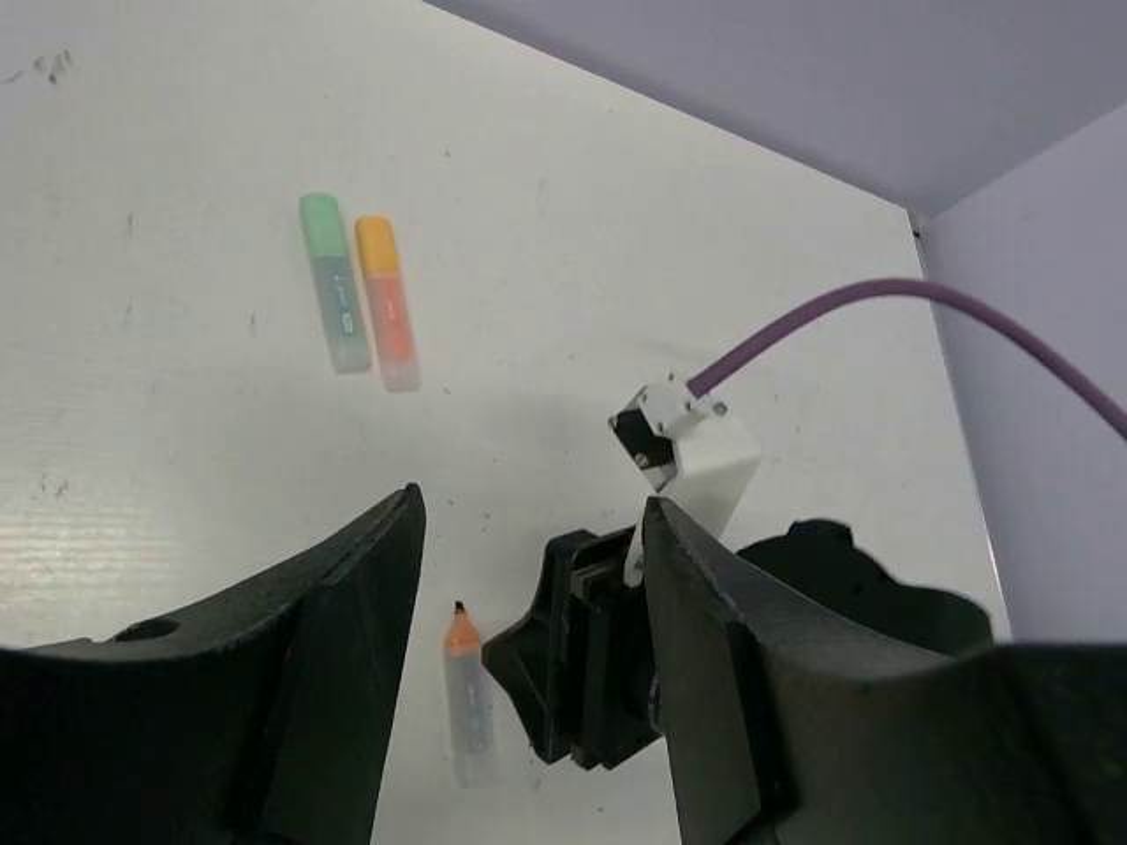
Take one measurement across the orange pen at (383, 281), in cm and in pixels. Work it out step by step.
True span: about 11.8 cm
Opposite edges: (371, 217), (403, 389)
Span in pixels = sqrt((403 - 371)^2 + (389 - 217)^2) = 175 px
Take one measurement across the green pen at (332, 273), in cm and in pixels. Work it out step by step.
True span: about 11.9 cm
Opposite edges: (316, 194), (353, 371)
Span in pixels = sqrt((353 - 316)^2 + (371 - 194)^2) = 181 px
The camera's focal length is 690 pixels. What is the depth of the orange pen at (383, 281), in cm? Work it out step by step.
Depth = focal length * true span / span in pixels = 690 * 11.8 / 175 = 46.5 cm
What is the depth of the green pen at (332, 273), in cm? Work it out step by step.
Depth = focal length * true span / span in pixels = 690 * 11.9 / 181 = 45.4 cm
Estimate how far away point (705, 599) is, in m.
0.090
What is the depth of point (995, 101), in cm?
70.3
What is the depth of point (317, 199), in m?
0.441
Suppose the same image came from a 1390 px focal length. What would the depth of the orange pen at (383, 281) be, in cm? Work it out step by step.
Depth = focal length * true span / span in pixels = 1390 * 11.8 / 175 = 93.7 cm
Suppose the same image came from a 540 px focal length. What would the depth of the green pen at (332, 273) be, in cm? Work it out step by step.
Depth = focal length * true span / span in pixels = 540 * 11.9 / 181 = 35.5 cm
